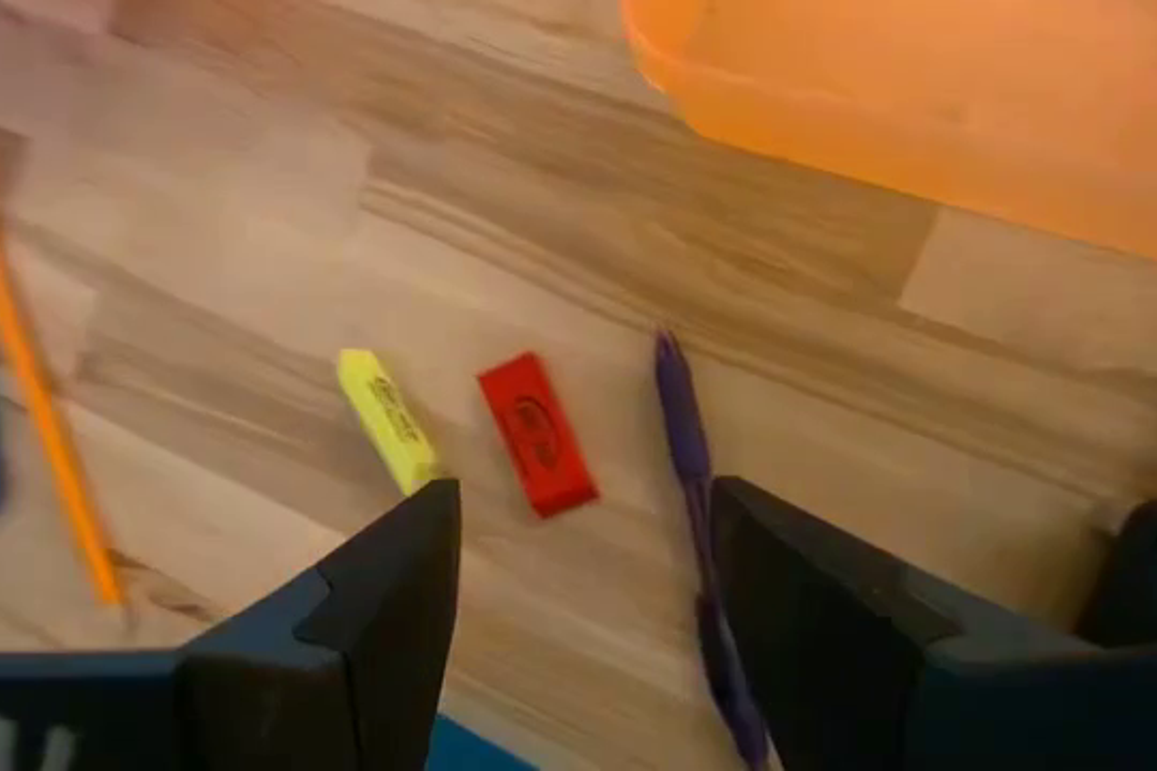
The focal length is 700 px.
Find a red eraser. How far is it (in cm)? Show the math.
Position in the image: (526, 407)
Edges: (507, 363), (568, 505)
Size in the image = √((568 − 507)² + (505 − 363)²) = 155 px
Actual size ≈ 4.8 cm
Distance from the camera = focal length × actual size ÷ size in the image = 700 × 4.8 ÷ 155 = 21.7 cm
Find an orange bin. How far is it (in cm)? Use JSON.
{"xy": [1008, 108], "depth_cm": 18.8}
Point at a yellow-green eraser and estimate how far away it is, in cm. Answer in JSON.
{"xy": [397, 437], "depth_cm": 22.2}
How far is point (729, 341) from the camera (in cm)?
20.7
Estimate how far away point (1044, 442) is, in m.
0.189
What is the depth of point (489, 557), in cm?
22.6
